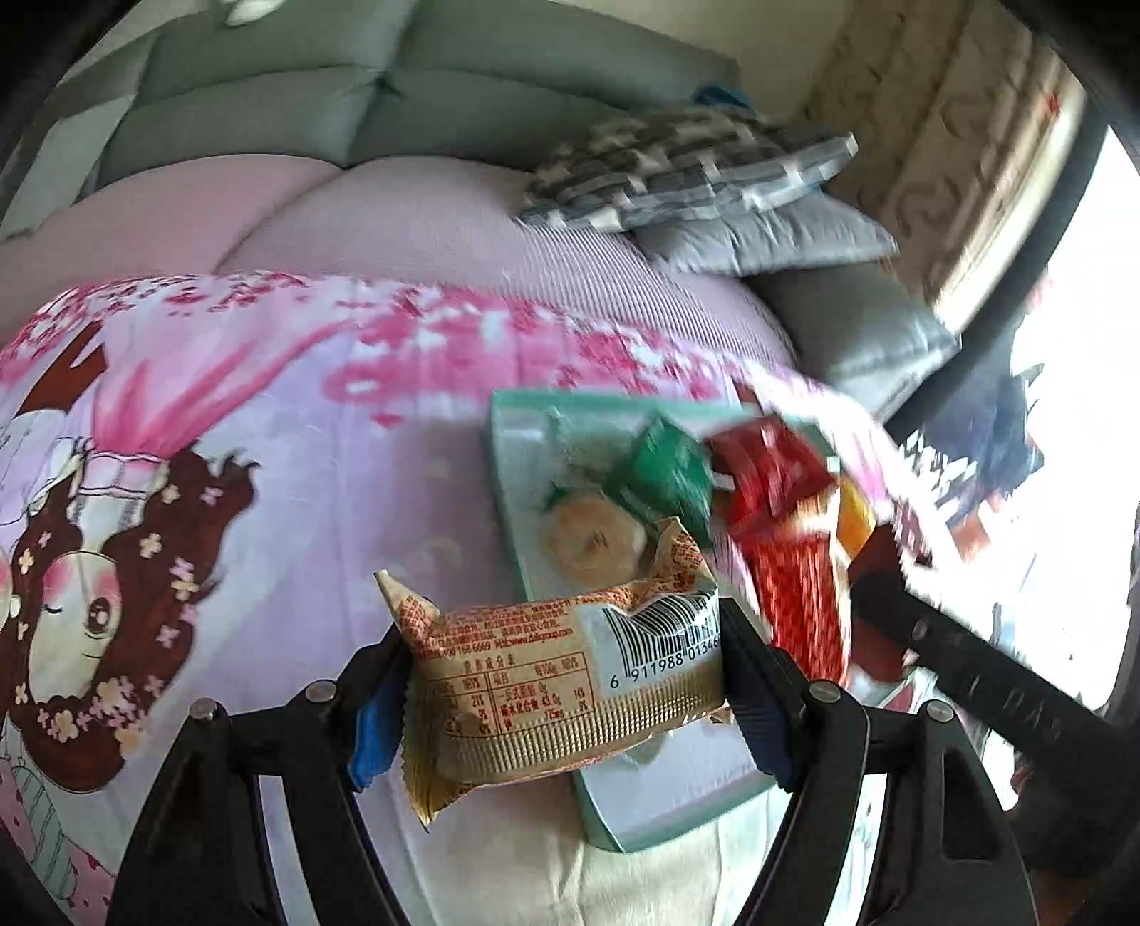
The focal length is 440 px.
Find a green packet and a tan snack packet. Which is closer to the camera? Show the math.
Green packet: at (667, 471), depth ≈ 18.4 cm
Tan snack packet: at (563, 677), depth ≈ 7.8 cm
Compare the depths: 7.8 < 18.4
Closer to the camera: tan snack packet
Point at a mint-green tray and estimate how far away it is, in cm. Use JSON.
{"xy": [499, 456], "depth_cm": 22.4}
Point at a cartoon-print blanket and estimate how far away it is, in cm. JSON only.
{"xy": [214, 442], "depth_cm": 18.3}
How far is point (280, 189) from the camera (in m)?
0.449
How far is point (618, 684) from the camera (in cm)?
7.9
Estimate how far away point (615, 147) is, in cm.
41.6
